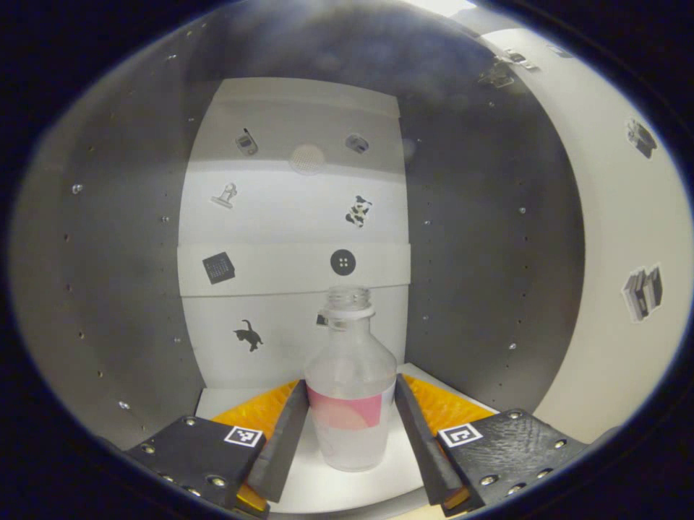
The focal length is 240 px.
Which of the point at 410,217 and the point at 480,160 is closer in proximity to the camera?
the point at 480,160

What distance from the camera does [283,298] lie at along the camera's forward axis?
0.326m

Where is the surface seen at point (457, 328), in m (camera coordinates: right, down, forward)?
(0.155, 0.108, 0.284)

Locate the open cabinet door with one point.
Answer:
(627, 217)

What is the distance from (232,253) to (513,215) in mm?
362

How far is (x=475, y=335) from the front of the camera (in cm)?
25.2

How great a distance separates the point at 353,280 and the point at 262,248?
149mm

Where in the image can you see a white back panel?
(294,217)

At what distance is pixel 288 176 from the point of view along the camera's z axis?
327 millimetres

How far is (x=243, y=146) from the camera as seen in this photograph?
0.985 feet

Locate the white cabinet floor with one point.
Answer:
(323, 492)

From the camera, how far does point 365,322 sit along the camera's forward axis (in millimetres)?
133

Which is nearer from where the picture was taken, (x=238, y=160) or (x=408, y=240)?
(x=238, y=160)

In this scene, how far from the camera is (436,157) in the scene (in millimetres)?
311

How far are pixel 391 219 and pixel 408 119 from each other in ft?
0.784

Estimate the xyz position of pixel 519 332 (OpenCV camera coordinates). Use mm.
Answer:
(188, 89, 188)

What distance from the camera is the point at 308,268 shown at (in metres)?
0.337

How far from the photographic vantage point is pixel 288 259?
0.327 m

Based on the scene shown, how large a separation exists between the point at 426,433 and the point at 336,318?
0.087 metres

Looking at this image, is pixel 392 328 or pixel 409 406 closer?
pixel 409 406
